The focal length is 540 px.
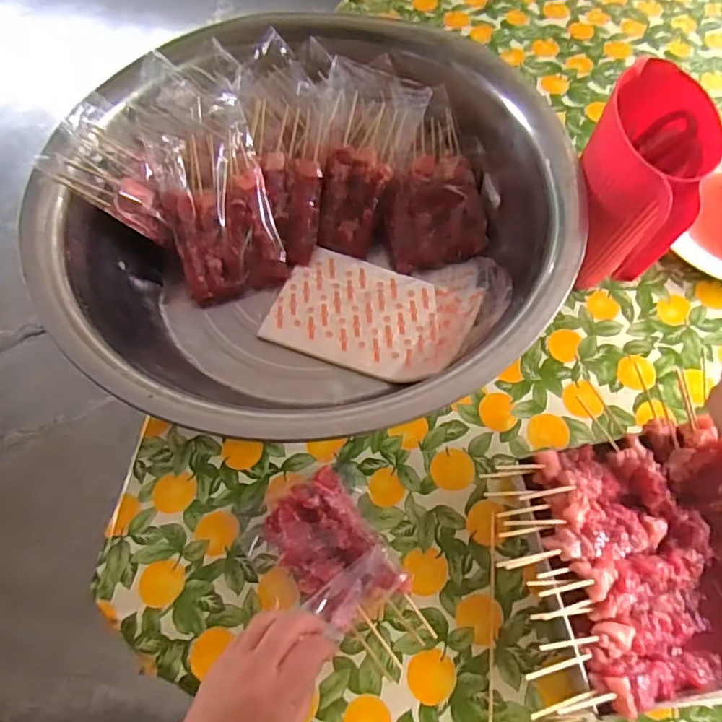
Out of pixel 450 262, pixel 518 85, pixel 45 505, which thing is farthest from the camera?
pixel 45 505

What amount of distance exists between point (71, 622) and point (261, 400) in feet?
3.114

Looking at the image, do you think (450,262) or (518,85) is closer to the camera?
(518,85)

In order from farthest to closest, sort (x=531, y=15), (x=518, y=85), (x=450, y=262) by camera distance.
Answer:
1. (x=531, y=15)
2. (x=450, y=262)
3. (x=518, y=85)

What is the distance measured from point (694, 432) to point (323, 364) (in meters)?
0.406

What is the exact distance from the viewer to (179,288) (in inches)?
28.19

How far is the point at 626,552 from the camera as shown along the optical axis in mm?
517

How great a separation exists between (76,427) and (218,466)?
960mm

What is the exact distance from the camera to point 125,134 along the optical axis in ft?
2.193

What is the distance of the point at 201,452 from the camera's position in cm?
61.5

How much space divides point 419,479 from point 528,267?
0.264m

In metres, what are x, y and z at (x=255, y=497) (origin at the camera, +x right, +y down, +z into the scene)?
(-0.116, 0.150, 0.590)

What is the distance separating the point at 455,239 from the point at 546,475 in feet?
1.079

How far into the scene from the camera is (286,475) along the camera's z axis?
602 millimetres

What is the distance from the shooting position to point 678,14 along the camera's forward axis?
965 mm

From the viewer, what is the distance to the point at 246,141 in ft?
2.233

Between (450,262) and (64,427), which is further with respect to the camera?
(64,427)

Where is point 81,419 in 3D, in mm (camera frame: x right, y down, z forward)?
(-721, 152, 1386)

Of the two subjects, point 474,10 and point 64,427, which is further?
point 64,427

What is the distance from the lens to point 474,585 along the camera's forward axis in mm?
550

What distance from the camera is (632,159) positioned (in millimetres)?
520

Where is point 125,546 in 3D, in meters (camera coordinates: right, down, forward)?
(-0.249, 0.196, 0.568)

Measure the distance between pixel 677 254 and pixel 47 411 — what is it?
1397mm
